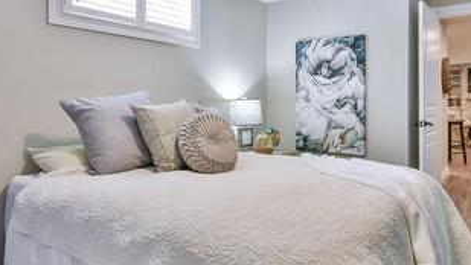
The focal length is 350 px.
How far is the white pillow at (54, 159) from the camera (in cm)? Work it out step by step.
Endpoints: (31, 161), (86, 157)
Actual span ≈ 31.5 cm
Span in pixels = √((86 − 31)² + (161 − 157)²) = 55 px
Depth = focal length × actual span / span in pixels = 350 × 31.5 / 55 = 200.5 cm
